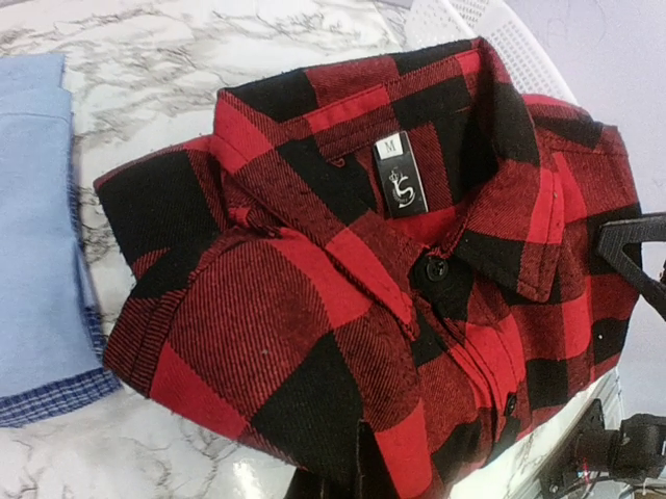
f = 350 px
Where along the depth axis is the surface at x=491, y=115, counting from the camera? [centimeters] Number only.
14.5

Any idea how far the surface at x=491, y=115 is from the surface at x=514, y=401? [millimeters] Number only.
140

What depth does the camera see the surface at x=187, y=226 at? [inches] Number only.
4.5

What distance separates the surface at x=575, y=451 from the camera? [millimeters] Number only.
358

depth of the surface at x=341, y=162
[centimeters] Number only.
14.5

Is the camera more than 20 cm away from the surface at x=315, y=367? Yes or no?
no

